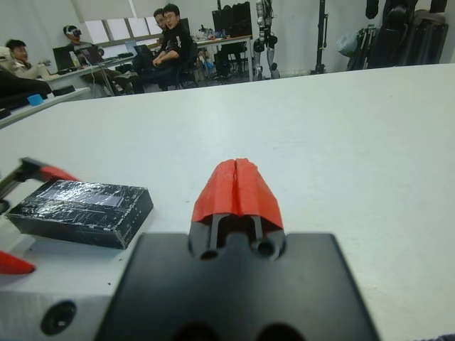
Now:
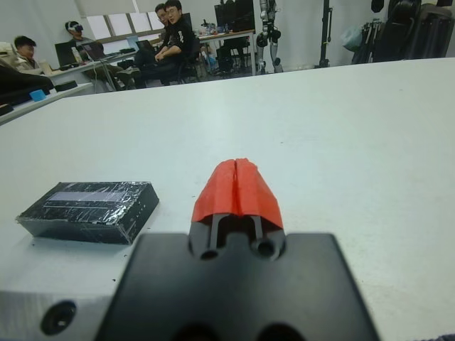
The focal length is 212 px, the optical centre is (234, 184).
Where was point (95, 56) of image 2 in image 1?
[93, 60]
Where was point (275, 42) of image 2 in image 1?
[272, 48]
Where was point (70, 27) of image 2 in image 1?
[68, 31]
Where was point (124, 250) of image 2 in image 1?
[120, 254]
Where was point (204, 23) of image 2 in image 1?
[202, 28]
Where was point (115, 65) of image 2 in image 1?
[113, 69]
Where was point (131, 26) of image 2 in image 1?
[130, 31]
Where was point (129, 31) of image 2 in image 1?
[127, 36]
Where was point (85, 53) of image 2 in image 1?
[83, 58]
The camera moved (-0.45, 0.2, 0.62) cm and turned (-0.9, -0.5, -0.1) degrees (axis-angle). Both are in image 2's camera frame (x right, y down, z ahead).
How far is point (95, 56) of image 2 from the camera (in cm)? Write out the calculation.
Same point in image 1: (93, 60)
Lens distortion: small
Corrected for the turn = (93, 60) rotated by (0.9, 0.5, 0.1) degrees = (95, 56)
Disparity in x = 95 - 95 = 0 px, too small to triangulate
Depth by eye ≈ 214.3 cm
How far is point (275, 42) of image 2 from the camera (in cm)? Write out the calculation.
Same point in image 1: (272, 48)
Lens distortion: small
Corrected for the turn = (272, 48) rotated by (0.9, 0.5, 0.1) degrees = (275, 43)
Disparity in y = 43 - 42 = 1 px, too small to triangulate
Depth by eye ≈ 224.3 cm
